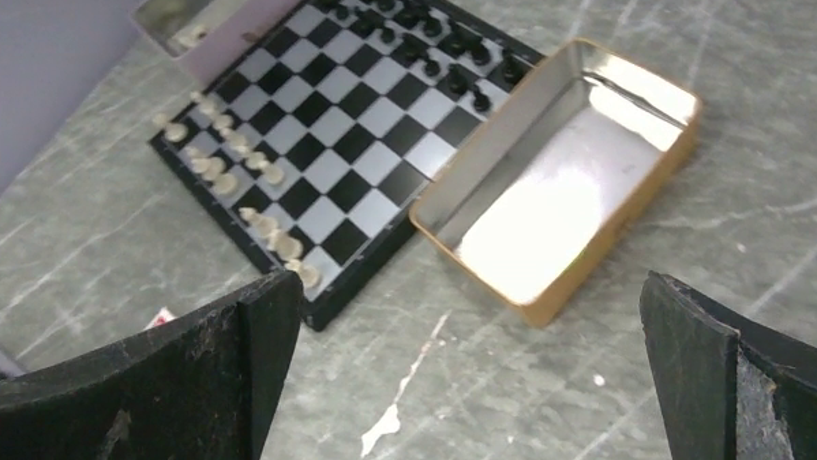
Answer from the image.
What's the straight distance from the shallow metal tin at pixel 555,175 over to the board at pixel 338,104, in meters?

It comes to 0.206 meters.

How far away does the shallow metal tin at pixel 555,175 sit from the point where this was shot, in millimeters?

Maybe 453 millimeters.

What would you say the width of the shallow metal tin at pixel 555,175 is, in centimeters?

Maybe 12.9 centimeters.

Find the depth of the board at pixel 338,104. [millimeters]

About 519 millimeters from the camera.

